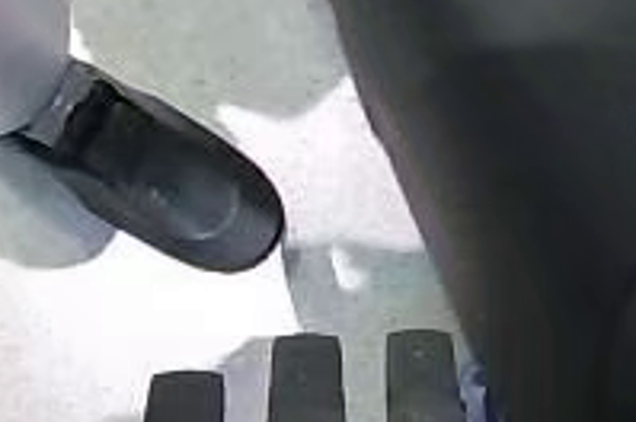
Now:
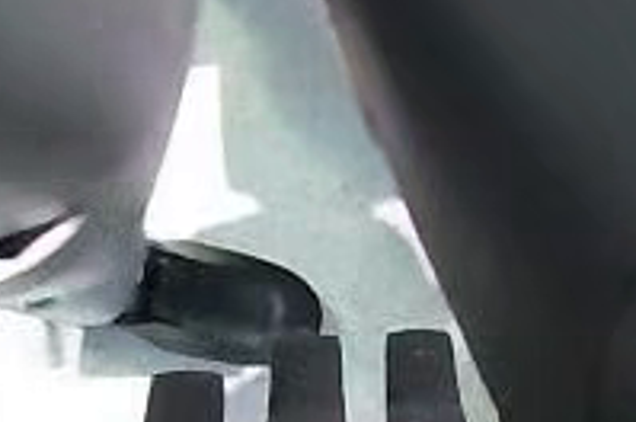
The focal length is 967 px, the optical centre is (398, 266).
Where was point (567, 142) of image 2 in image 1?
on the gripper
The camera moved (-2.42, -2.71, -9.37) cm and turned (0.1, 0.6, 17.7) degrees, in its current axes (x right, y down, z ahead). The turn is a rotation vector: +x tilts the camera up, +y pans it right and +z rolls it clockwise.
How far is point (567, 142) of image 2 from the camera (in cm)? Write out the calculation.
Match in image 1: it moves with the camera, so can't triangulate
Estimated depth ≈ 6.0 cm
